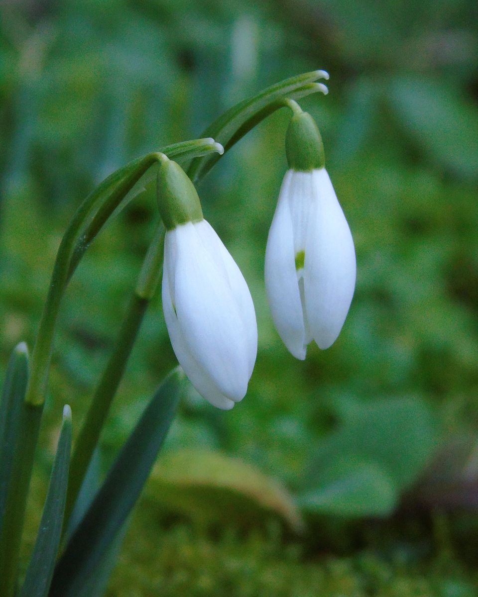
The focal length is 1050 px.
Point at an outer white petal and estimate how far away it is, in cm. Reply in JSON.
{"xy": [284, 275], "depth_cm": 12.6}
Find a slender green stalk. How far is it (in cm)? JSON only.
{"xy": [114, 368], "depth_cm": 14.4}
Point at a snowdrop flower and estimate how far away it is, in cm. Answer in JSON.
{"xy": [204, 296], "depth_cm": 11.9}
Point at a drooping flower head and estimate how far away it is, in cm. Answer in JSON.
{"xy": [308, 248], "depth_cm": 12.6}
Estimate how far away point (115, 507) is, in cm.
14.7
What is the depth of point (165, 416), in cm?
14.7
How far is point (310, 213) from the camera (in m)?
0.126
